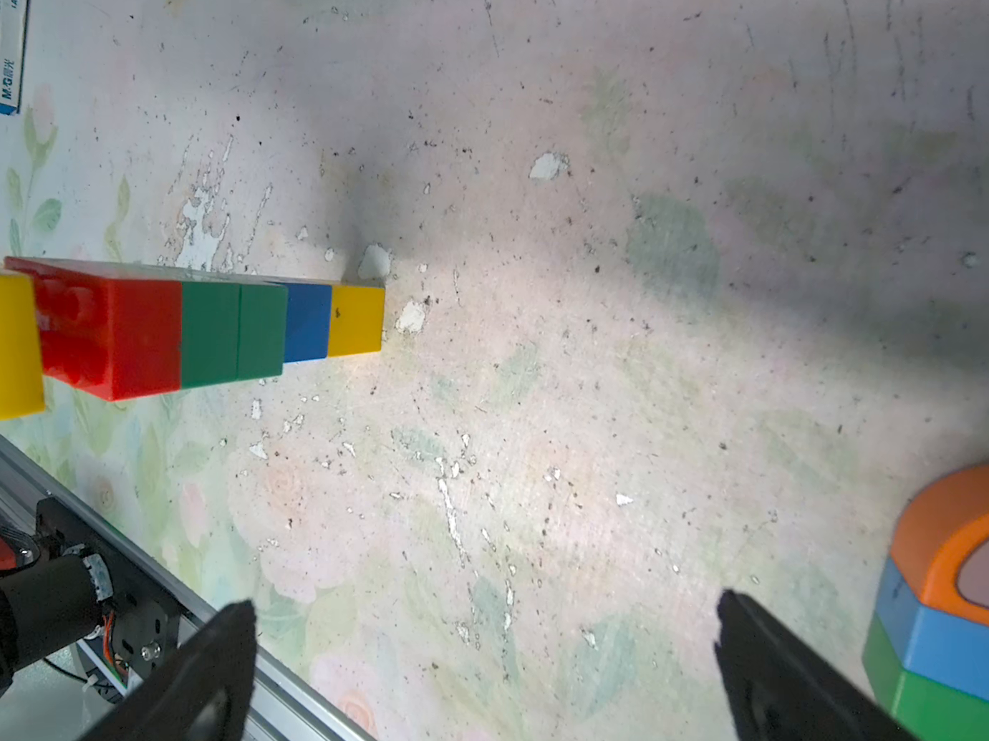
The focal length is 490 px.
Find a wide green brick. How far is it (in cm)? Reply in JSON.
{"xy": [213, 308], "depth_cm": 15.7}
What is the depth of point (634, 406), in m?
0.199
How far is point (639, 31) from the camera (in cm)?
19.0
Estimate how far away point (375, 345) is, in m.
0.254
